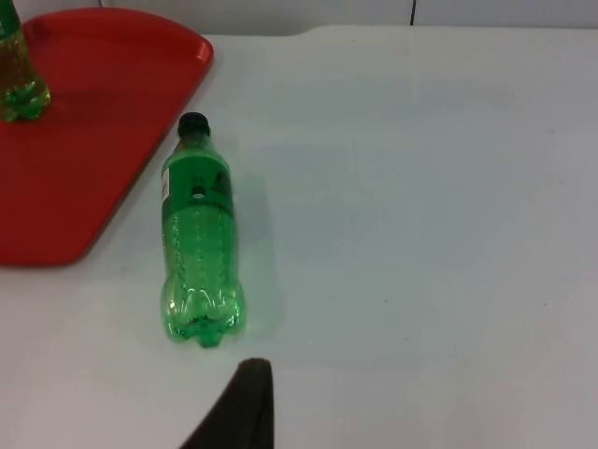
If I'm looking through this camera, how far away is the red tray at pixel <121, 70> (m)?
0.668 m from the camera.

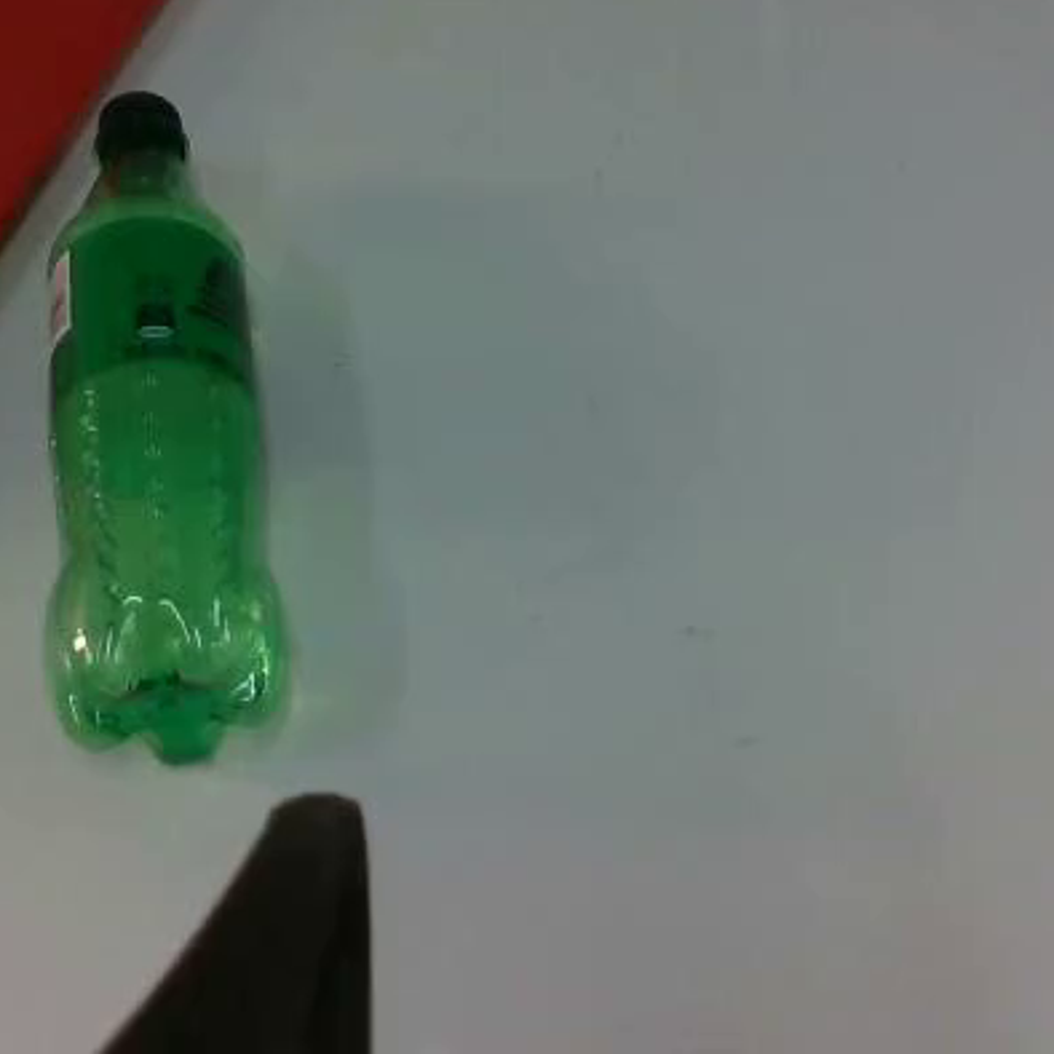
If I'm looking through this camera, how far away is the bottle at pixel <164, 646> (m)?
0.418 m from the camera.

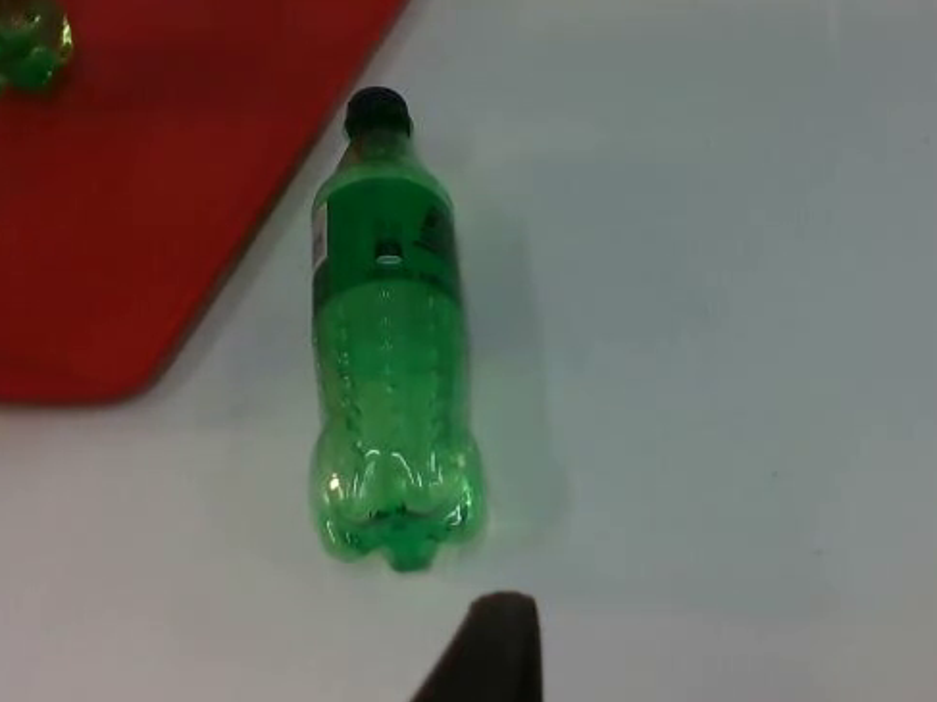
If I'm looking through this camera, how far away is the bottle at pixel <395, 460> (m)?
0.421 m from the camera.

